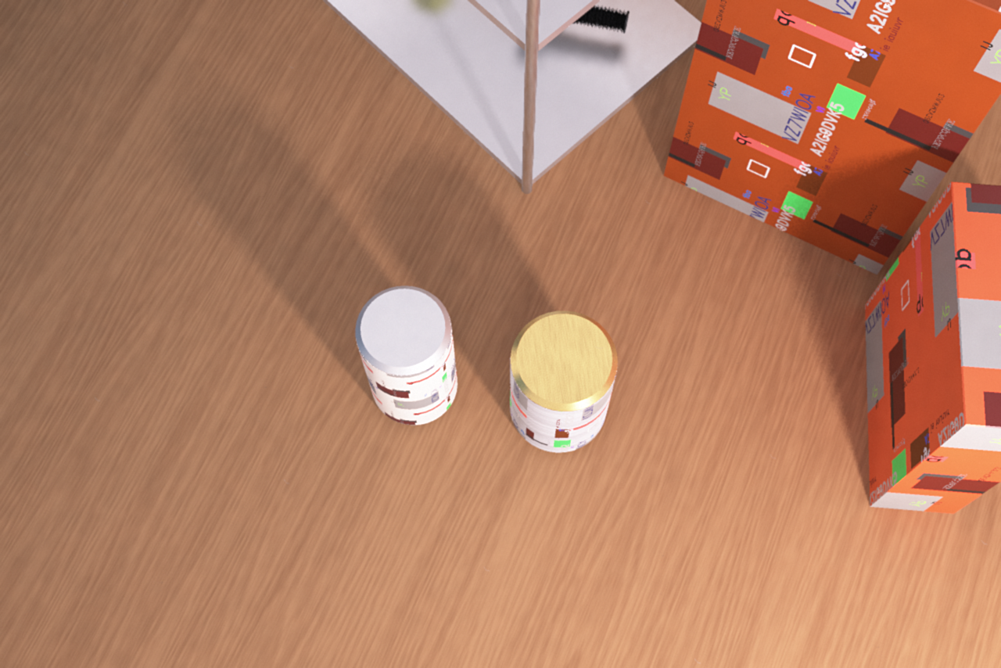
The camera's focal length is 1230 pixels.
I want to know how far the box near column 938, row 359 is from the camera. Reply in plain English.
Roughly 788 mm.

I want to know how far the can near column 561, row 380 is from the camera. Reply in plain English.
Roughly 842 mm.

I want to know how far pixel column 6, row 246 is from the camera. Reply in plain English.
Roughly 1002 mm.

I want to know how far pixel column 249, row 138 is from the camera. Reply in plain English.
Roughly 1038 mm.

